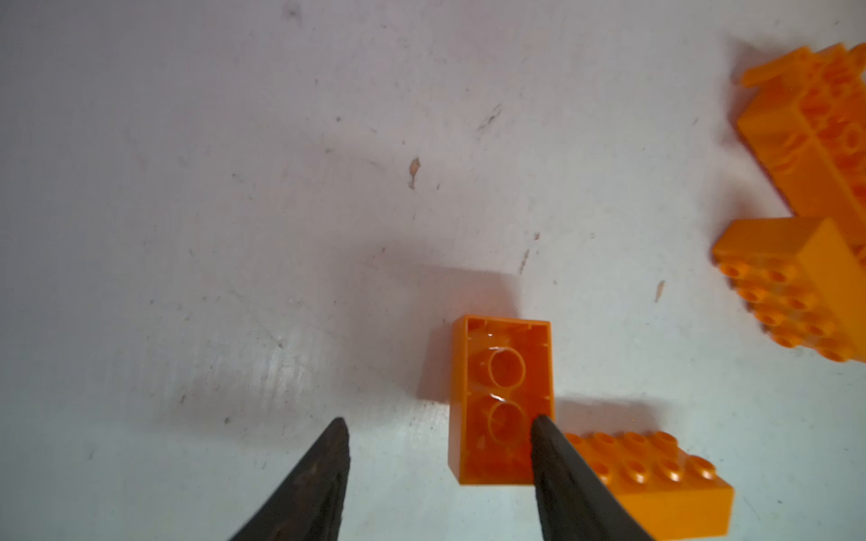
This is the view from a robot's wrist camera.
To point straight at the orange lego brick near [500, 355], the robot's hand shifts in its camera picture up.
Seen from the wrist camera, the orange lego brick near [500, 355] is offset from the fingertips by 2.4 centimeters to the right.
